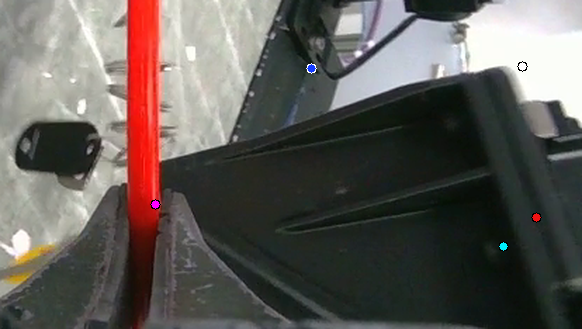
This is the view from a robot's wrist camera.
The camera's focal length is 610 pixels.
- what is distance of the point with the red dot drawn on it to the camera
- approx. 13.5 centimetres
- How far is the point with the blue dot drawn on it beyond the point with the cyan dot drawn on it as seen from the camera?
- approx. 42.0 centimetres
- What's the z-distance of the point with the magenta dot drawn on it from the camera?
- approx. 11.5 centimetres
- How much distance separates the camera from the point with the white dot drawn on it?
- approx. 138.1 centimetres
